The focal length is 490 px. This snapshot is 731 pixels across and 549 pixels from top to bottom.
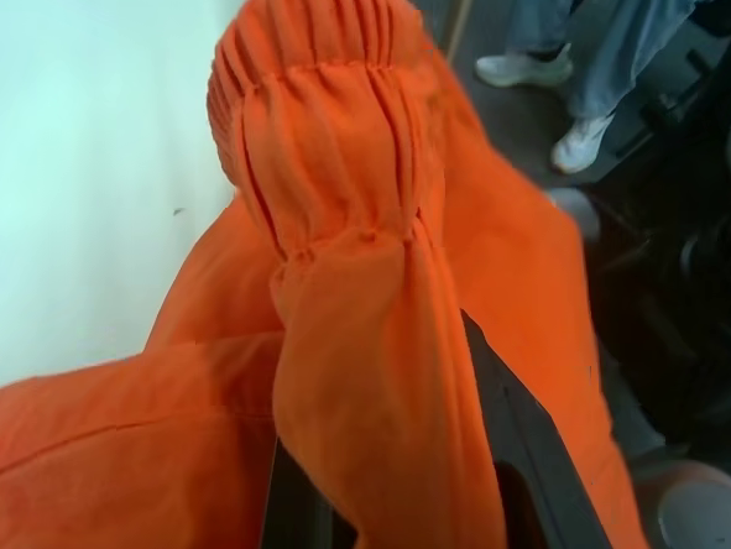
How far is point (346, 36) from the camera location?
0.240ft

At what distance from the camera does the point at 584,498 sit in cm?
6.3

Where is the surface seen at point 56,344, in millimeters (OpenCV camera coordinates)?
(-127, 29, 195)

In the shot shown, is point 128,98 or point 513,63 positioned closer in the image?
point 128,98

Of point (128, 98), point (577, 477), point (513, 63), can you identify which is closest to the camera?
point (577, 477)

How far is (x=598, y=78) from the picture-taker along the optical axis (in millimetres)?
1158

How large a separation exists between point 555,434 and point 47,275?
220 millimetres

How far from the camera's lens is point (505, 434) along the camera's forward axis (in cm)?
6.7

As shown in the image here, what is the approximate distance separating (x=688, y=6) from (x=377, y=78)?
1260 mm

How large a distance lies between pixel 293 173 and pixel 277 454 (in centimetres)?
3.9

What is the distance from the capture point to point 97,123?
10.11 inches

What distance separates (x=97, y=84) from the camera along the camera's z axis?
0.889ft

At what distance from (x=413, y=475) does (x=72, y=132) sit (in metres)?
0.27

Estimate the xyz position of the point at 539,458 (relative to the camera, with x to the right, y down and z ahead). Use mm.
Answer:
(23, 24, 65)

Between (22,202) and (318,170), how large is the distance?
0.23 m

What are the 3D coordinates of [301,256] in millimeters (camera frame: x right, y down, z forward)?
(-9, -2, 68)

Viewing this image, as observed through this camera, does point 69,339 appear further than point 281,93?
Yes

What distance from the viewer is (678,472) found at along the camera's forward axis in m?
0.33

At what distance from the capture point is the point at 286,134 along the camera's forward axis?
69 mm

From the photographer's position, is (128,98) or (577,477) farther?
(128,98)

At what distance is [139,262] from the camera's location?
217 millimetres

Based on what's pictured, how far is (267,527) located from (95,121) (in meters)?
0.26

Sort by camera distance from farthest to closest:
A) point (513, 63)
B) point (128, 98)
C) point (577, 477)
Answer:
point (513, 63)
point (128, 98)
point (577, 477)
